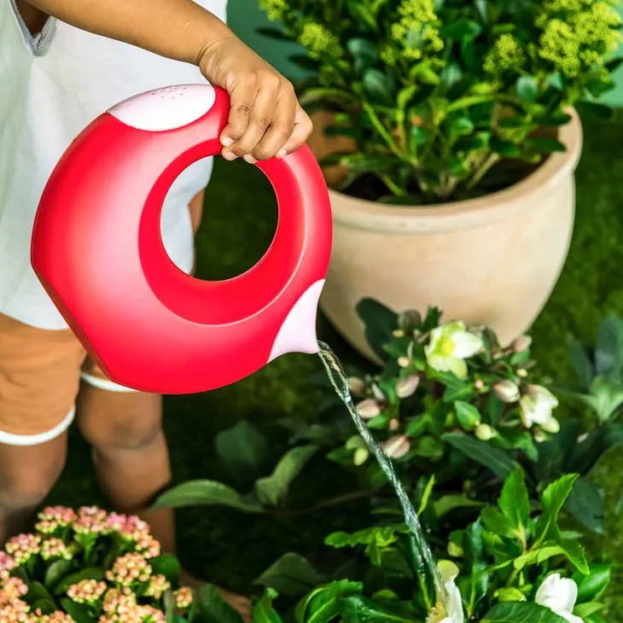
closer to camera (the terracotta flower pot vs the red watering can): red watering can
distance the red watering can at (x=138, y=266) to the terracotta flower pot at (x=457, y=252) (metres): 0.66
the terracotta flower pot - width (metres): 0.35
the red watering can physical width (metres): 0.25
